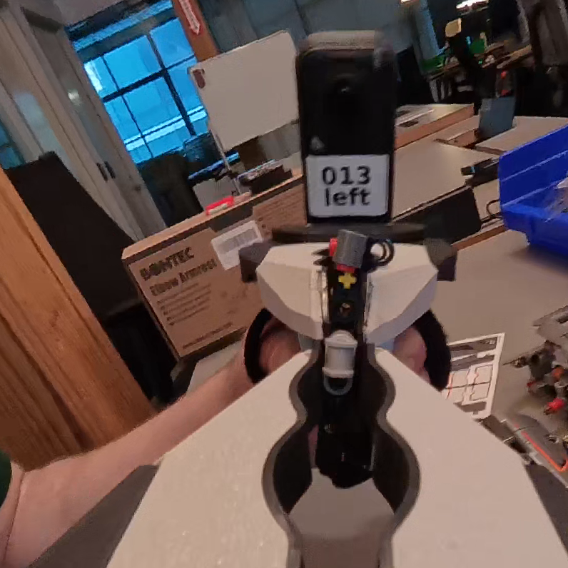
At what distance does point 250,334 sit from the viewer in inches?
12.16

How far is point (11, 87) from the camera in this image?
4799 mm

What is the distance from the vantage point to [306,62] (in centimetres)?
27.3

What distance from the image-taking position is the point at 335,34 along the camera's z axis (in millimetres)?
284

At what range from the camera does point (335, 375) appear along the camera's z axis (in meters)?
0.138

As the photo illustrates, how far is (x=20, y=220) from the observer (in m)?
0.781

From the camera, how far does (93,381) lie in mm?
759

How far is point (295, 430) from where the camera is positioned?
0.099 m
